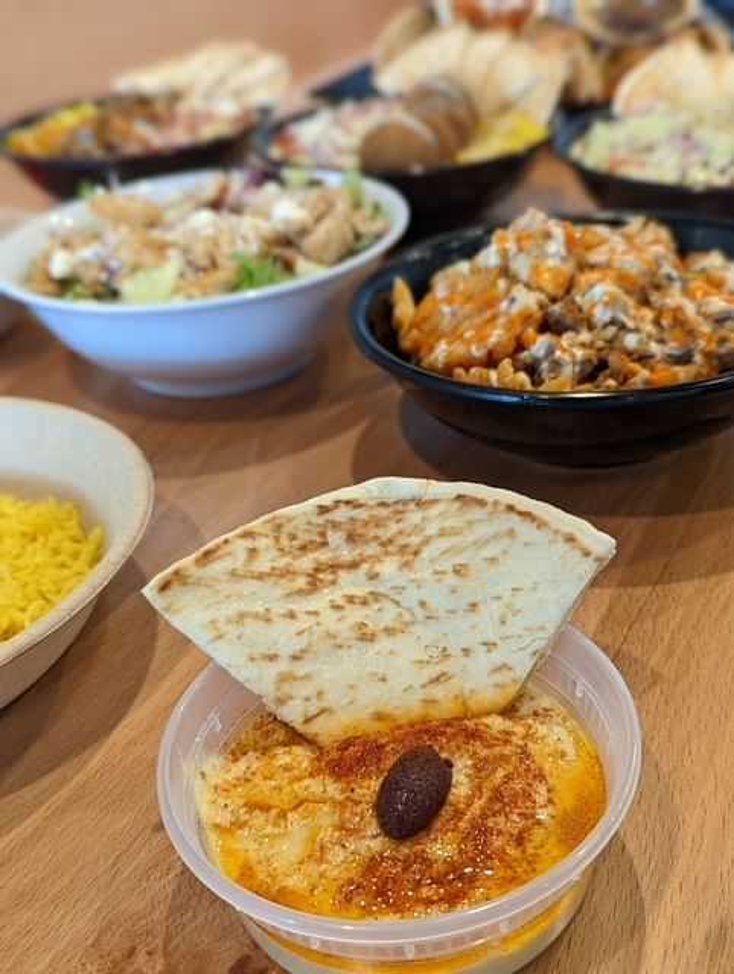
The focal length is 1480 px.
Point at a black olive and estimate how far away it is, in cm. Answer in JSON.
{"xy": [413, 792], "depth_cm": 37.6}
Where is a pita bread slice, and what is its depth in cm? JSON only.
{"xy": [387, 601], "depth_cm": 40.2}
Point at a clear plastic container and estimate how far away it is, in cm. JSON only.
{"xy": [437, 935], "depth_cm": 34.4}
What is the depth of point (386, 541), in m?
0.396
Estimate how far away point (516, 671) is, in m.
0.404
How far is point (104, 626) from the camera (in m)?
0.498
